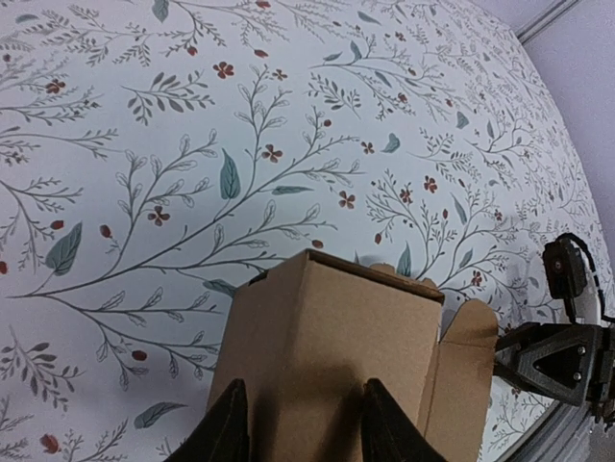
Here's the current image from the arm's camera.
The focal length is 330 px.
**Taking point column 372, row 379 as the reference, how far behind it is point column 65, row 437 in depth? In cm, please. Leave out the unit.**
3.1

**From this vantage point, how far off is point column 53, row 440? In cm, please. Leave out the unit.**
11.6

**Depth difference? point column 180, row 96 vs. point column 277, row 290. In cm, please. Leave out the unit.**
9.0

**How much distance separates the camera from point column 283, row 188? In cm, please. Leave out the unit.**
21.7

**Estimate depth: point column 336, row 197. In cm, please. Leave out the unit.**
23.2

